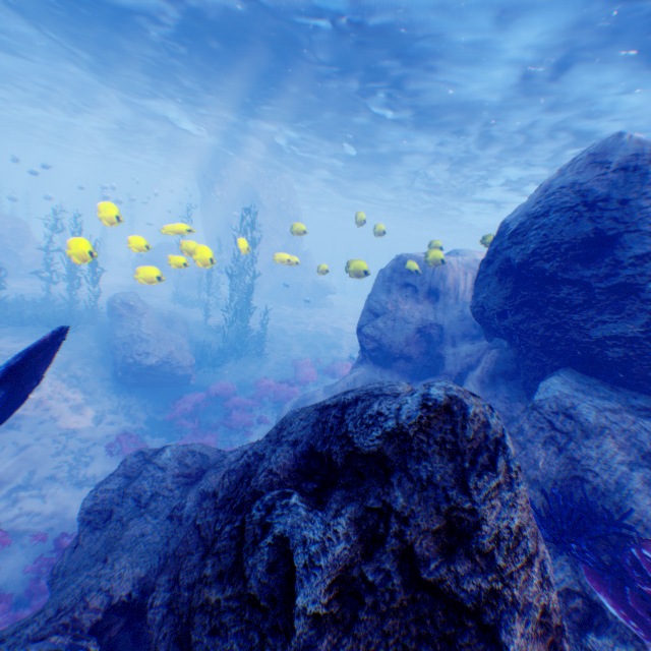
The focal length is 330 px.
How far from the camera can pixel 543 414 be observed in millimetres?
4742

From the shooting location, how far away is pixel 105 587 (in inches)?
130

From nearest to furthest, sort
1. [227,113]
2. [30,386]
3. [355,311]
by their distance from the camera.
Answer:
[30,386]
[227,113]
[355,311]

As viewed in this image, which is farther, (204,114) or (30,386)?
(204,114)

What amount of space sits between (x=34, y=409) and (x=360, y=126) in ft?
62.4

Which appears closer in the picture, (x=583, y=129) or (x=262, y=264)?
(x=583, y=129)

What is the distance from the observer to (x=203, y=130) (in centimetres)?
2358

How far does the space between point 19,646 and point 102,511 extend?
6.98 ft

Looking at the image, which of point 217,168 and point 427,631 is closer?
point 427,631

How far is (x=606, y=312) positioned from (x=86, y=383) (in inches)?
637

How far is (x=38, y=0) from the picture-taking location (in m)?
11.7

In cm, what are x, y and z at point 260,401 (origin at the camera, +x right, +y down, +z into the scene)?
(-311, 365, 1567)

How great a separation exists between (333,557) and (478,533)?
33.1 inches

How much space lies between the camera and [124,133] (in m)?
29.0

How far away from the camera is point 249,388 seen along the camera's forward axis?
1669 centimetres

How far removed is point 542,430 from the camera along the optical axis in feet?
15.3

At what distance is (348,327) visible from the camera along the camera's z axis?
93.1ft

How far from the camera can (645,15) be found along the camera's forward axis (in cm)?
775

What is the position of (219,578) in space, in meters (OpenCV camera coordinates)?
(-0.70, 1.67, 2.15)

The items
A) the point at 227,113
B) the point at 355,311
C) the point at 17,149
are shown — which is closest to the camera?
the point at 227,113

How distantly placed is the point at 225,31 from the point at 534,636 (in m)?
16.1

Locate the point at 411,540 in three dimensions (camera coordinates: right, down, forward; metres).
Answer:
(0.49, 1.24, 1.87)

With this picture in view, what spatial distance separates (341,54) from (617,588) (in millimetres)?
14904
